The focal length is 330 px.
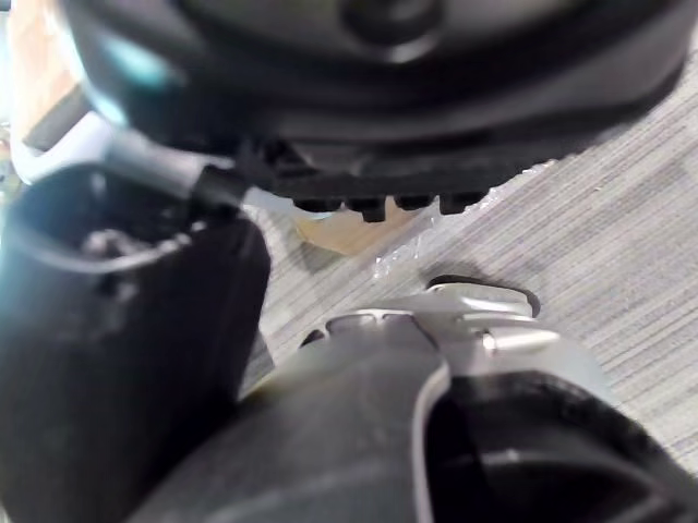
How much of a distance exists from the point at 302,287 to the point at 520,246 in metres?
0.466

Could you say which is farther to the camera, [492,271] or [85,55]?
[492,271]

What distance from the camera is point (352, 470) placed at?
0.160 ft

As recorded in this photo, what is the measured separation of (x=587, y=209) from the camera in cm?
57.7

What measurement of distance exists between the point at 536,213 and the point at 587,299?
17.2cm

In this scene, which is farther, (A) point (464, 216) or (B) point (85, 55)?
(A) point (464, 216)

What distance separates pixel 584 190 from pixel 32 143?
0.723 meters

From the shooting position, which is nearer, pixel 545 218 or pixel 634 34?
pixel 634 34

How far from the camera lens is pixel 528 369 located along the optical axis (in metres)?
0.081

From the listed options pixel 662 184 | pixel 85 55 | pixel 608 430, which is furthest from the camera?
pixel 662 184

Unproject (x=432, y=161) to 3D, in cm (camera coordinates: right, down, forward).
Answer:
(1.4, -2.0, 6.2)

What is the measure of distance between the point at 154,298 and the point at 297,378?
0.135 ft

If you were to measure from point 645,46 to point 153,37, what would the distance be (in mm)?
68

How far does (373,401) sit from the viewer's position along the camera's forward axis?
0.062 meters

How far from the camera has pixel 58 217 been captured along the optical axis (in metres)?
0.043

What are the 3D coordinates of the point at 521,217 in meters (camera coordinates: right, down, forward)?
(0.304, -0.098, 0.610)

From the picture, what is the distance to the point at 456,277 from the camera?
0.641 meters

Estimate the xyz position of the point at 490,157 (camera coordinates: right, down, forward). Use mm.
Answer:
(25, -21, 61)

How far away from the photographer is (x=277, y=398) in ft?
0.216

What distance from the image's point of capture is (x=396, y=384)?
0.067 metres

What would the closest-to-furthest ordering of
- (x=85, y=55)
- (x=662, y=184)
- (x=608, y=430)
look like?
(x=85, y=55)
(x=608, y=430)
(x=662, y=184)

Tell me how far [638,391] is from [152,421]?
2.326ft

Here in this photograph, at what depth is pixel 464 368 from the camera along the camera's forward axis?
0.259ft
